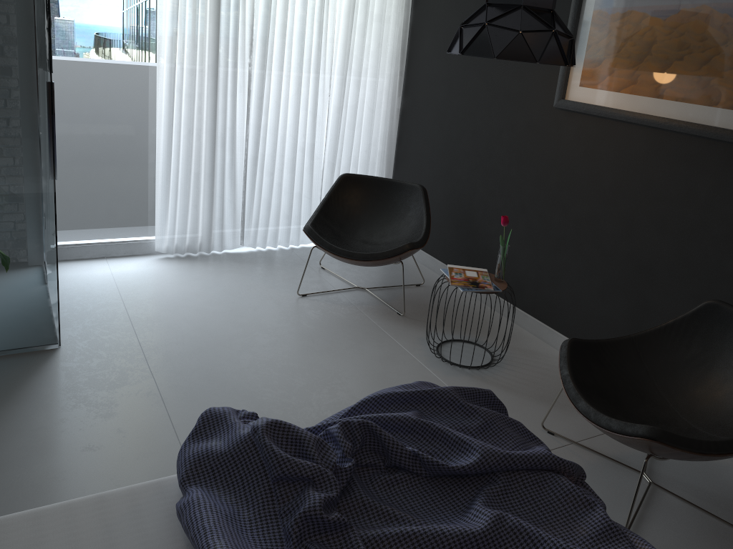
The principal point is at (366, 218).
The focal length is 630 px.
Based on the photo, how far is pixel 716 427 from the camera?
236cm

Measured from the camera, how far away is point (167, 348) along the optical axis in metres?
3.18

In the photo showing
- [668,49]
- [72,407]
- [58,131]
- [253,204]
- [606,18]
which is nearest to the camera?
[72,407]

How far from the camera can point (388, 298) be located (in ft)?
13.4

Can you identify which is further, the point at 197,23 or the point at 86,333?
the point at 197,23

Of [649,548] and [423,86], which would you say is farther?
[423,86]

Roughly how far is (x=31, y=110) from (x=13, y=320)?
988 millimetres

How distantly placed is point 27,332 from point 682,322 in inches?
117

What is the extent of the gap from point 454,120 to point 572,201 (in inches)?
46.7

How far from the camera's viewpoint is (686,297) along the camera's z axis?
290 centimetres

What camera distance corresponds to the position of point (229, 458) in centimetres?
153

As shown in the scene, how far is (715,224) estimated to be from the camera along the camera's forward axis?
2.77 meters

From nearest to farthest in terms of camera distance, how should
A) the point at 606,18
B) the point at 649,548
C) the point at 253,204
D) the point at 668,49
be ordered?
the point at 649,548 < the point at 668,49 < the point at 606,18 < the point at 253,204

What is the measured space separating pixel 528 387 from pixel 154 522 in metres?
2.13

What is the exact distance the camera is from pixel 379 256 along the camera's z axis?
3.71m

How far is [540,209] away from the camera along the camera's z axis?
145 inches

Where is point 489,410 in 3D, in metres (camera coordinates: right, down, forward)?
(0.35, 0.55, 1.81)

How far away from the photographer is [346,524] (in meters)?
1.40

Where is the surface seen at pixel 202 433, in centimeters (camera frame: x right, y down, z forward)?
(-42, 56, 164)

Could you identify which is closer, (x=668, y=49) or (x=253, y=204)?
(x=668, y=49)

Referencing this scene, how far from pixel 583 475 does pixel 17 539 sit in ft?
4.63

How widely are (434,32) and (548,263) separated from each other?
6.22 ft

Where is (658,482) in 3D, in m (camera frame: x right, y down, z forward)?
(1.18, 1.07, 2.55)
